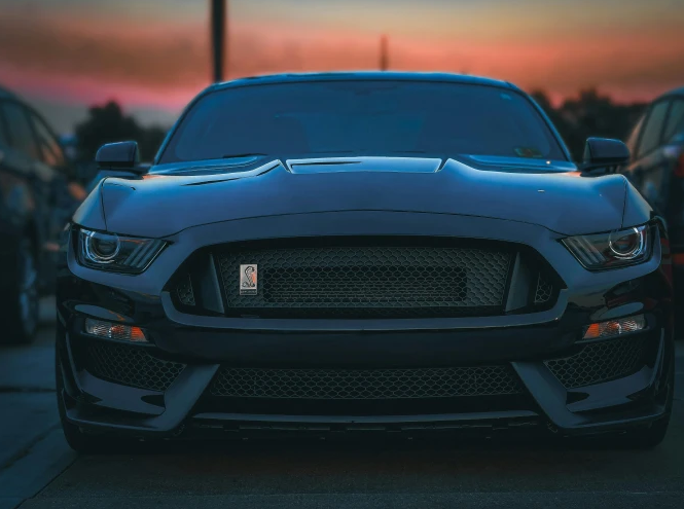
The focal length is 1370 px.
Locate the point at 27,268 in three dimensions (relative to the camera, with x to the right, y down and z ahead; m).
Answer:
(-2.31, 0.11, 10.08)

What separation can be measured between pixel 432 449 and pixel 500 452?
26 cm

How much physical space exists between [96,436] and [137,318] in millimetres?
631

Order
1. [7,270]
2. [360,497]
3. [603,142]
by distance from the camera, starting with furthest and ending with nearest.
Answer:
[7,270] → [603,142] → [360,497]

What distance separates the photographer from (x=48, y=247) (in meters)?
10.8

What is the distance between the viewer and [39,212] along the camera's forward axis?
10499mm

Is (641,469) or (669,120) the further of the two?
(669,120)

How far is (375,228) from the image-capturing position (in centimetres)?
467

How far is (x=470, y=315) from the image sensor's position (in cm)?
466

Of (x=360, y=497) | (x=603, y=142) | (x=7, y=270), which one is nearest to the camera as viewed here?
(x=360, y=497)

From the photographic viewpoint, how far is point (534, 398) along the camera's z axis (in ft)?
15.2

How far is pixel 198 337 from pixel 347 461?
80 centimetres

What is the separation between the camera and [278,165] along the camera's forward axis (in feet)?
17.5

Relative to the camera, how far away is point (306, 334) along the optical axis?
458 centimetres

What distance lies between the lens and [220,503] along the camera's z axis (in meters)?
4.36

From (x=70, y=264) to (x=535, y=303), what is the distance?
1.69 m

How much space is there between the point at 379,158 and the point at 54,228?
611 centimetres

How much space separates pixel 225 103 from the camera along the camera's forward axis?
664cm

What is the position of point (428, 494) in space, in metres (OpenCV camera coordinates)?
(0.28, 0.78, 4.44)

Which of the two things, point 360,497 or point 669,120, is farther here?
point 669,120

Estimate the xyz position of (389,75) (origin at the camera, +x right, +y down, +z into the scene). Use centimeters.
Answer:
(24, -89, 685)

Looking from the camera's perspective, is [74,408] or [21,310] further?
[21,310]

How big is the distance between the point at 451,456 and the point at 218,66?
19.2 m
